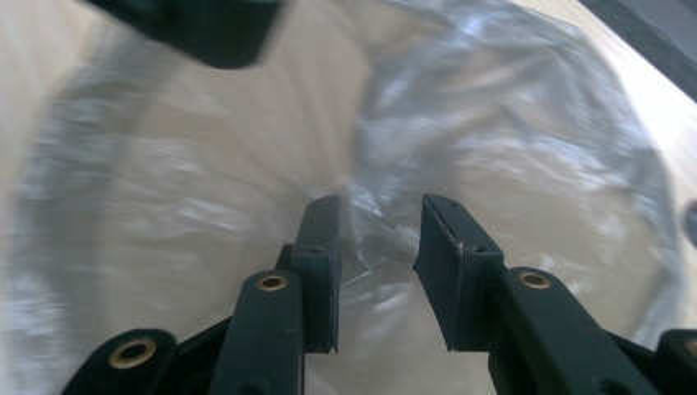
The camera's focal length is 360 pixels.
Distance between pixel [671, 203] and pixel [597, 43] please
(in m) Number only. 0.157
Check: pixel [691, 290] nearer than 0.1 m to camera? No
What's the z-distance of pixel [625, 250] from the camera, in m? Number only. 0.252
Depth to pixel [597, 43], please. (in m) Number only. 0.326
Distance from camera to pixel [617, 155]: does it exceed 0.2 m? Yes
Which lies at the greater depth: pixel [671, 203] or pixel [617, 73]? pixel [617, 73]
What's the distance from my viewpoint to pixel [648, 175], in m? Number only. 0.279
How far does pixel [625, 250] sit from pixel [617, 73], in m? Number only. 0.166
